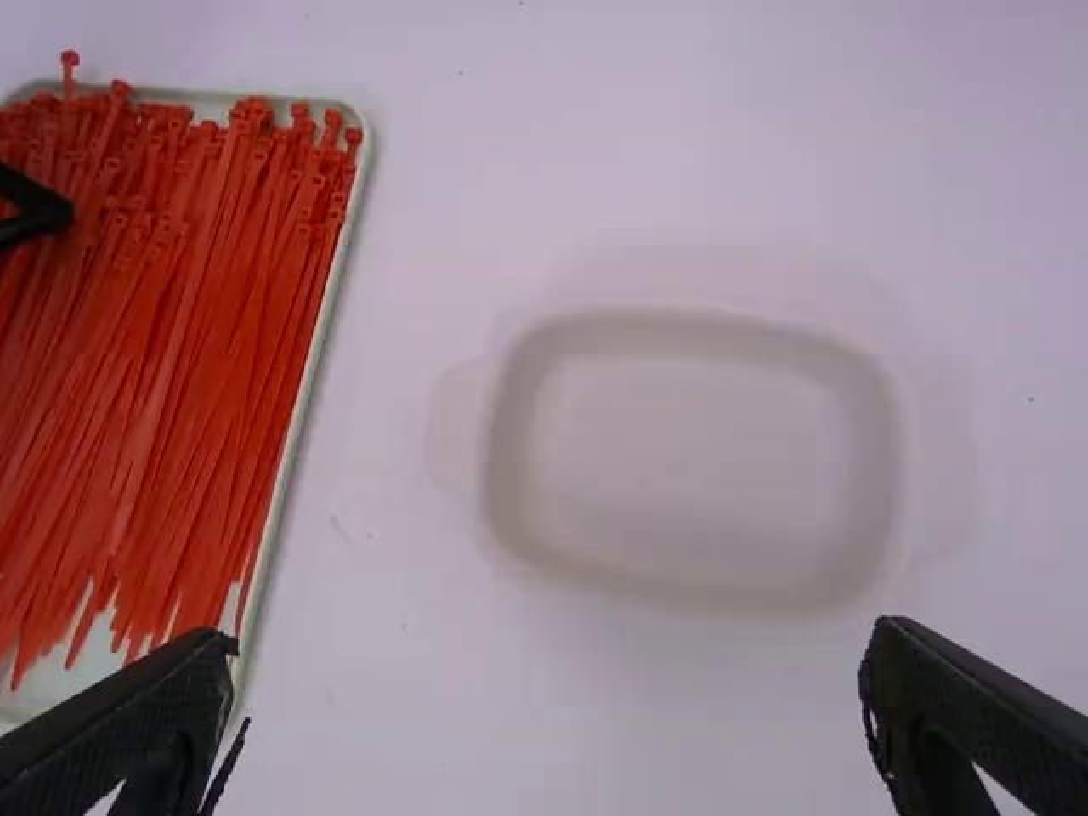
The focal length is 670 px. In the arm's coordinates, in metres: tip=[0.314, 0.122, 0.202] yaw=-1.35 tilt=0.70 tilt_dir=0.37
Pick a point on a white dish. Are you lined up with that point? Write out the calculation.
White dish: pixel (689, 449)
Where the gripper would land if lowered vertically: (618, 603)
Error right in the image ~ 0.038 m
Error up in the image ~ 0.074 m
Image right, in the arm's axes = (cos(yaw), sin(yaw)) = (cos(-1.35), sin(-1.35)) = (0.219, -0.976)
Image up, in the arm's axes = (-sin(yaw), cos(yaw)) = (0.976, 0.219)
Move = error right * image right + error up * image up = 0.038 * (0.219, -0.976) + 0.074 * (0.976, 0.219) = (0.081, -0.021) m
Target = tip + move = (0.314, 0.122) + (0.081, -0.021) = (0.395, 0.101) m
Length of the move = sqrt(0.081**2 + (-0.021)**2) = 0.084 m
Lined up (within 0.02 m)? 0.084 >= 0.02, so no
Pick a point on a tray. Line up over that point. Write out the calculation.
Tray: pixel (255, 374)
Where the gripper would land if lowered vertically: (618, 603)
Error right in the image ~ -0.194 m
Error up in the image ~ 0.123 m
Image right, in the arm's axes = (cos(yaw), sin(yaw)) = (cos(-1.35), sin(-1.35)) = (0.219, -0.976)
Image up, in the arm's axes = (-sin(yaw), cos(yaw)) = (0.976, 0.219)
Move = error right * image right + error up * image up = -0.194 * (0.219, -0.976) + 0.123 * (0.976, 0.219) = (0.078, 0.216) m
Target = tip + move = (0.314, 0.122) + (0.078, 0.216) = (0.392, 0.338) m
Length of the move = sqrt(0.078**2 + 0.216**2) = 0.230 m
Lined up to begin with (within 0.02 m)? 0.230 >= 0.02, so no
